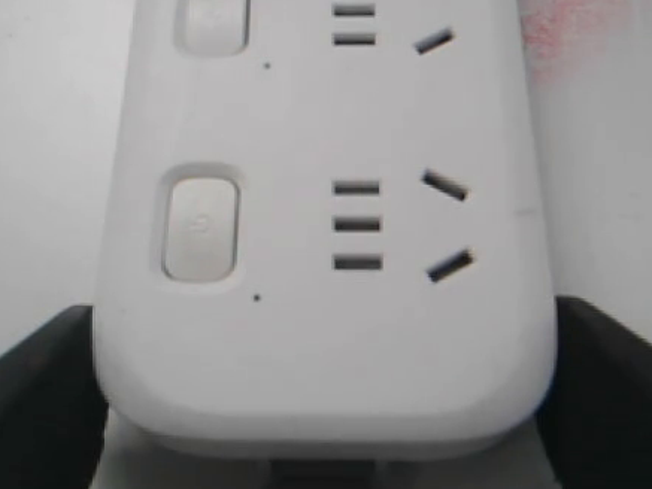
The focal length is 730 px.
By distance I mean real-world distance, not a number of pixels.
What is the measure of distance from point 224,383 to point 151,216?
27mm

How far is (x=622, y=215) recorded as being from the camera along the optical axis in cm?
14.6

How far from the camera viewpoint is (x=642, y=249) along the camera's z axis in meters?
0.14

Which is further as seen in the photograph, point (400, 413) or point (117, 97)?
point (117, 97)

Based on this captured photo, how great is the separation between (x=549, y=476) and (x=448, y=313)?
1.79 inches

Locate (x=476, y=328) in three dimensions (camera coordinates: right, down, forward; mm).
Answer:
(21, 12, 103)

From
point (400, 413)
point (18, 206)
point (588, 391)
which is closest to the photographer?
point (400, 413)

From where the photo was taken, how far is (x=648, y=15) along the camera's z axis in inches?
6.36

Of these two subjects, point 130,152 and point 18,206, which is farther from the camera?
point 18,206

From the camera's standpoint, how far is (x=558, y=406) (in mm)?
117

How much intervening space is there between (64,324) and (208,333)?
0.078 feet

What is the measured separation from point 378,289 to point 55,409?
0.156ft

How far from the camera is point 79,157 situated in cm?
15.1

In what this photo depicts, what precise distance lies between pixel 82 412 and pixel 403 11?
0.267 ft

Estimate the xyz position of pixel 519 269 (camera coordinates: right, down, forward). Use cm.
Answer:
(2.8, 0.3, 10.6)

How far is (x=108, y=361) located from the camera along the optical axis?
0.337 ft

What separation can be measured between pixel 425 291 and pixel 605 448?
32 mm

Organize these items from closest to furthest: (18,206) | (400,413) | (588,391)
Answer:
(400,413) < (588,391) < (18,206)

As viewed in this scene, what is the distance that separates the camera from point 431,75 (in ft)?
0.38

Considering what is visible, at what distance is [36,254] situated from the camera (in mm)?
144

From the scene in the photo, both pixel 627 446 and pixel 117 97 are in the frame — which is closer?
pixel 627 446

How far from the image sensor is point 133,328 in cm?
10.3

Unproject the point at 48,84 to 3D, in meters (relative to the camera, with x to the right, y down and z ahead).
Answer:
(-0.060, -0.035, 0.157)
